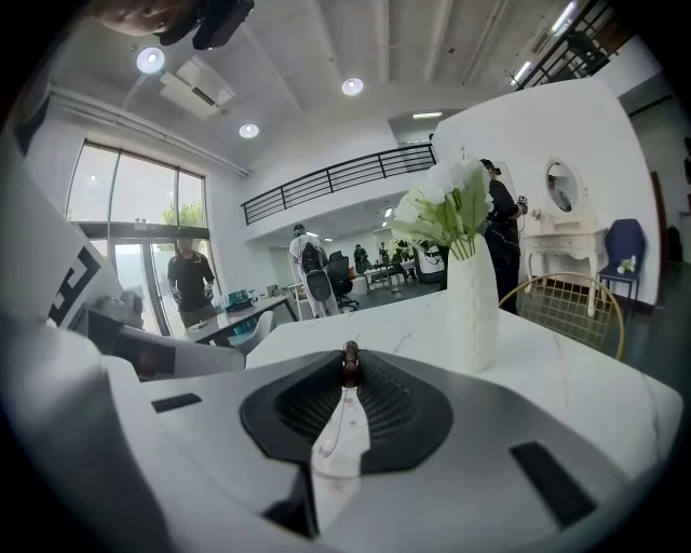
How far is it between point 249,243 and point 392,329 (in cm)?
575.3

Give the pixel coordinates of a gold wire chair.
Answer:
(567, 307)

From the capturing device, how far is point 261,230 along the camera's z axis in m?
4.56

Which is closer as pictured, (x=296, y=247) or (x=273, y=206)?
(x=296, y=247)

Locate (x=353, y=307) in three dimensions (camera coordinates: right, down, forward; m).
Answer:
(0.077, 0.614, 2.990)

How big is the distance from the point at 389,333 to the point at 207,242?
5.32m

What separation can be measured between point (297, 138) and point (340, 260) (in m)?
4.33

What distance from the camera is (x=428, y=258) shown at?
10.045 feet

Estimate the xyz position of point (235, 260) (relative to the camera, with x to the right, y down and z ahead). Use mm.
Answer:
(-3364, -397, 4267)

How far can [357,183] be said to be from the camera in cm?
404.1

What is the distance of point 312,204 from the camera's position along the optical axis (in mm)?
4187

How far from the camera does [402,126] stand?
4461 millimetres

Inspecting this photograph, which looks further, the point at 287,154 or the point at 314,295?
the point at 287,154

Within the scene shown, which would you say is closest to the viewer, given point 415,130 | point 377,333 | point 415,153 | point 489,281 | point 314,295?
point 489,281

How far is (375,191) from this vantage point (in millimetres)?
3836

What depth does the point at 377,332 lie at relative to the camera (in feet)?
1.37

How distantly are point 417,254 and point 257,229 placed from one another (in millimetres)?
4580

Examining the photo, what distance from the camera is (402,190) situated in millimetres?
3697
